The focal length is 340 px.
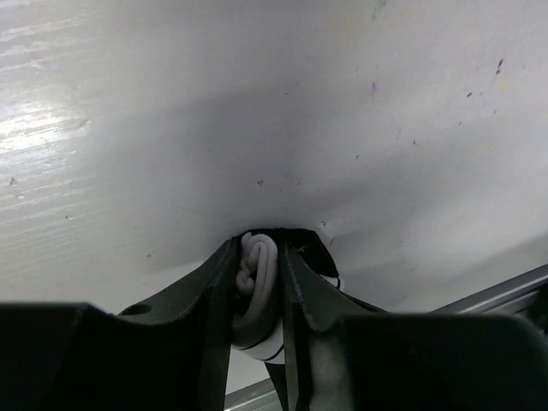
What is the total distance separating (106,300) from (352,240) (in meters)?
0.123

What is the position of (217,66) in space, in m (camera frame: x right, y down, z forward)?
(-0.018, -0.046, 0.108)

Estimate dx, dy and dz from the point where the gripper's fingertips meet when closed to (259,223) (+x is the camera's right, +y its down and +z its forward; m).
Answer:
(0.000, -0.011, 0.002)

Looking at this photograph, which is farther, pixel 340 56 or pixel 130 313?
pixel 340 56

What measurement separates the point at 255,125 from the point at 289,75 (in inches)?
0.84

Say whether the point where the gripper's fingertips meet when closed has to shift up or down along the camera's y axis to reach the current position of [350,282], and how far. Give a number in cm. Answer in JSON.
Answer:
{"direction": "down", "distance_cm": 2.7}

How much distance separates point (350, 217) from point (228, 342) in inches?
3.35

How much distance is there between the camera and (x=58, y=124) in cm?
10.3

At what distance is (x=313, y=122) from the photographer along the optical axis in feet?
0.431

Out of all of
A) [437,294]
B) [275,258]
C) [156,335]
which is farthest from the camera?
[437,294]

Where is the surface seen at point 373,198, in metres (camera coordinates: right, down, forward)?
(0.050, -0.005, 0.166)

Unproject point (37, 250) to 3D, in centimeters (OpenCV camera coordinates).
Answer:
(-8.8, 1.6, 12.4)

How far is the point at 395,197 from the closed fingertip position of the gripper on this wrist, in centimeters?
7.5

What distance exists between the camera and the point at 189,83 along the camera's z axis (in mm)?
108

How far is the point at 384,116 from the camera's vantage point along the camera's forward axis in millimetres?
140

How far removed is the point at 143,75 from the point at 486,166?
0.576 feet

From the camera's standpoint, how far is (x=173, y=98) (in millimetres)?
109

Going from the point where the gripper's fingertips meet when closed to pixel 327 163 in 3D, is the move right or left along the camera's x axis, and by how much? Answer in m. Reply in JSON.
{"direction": "right", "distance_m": 0.030}

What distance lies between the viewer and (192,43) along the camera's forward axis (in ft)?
0.335

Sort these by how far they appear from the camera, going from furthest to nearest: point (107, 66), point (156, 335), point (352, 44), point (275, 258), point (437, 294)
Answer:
point (437, 294) → point (275, 258) → point (352, 44) → point (107, 66) → point (156, 335)

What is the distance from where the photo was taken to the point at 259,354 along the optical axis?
137 mm

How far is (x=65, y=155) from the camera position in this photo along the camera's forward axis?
0.108 metres

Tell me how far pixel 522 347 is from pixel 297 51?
0.107 metres

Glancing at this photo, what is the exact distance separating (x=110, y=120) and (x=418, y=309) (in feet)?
0.779

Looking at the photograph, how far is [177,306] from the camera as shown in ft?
0.251

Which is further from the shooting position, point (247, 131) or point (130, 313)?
point (247, 131)

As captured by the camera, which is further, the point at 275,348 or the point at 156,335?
the point at 275,348
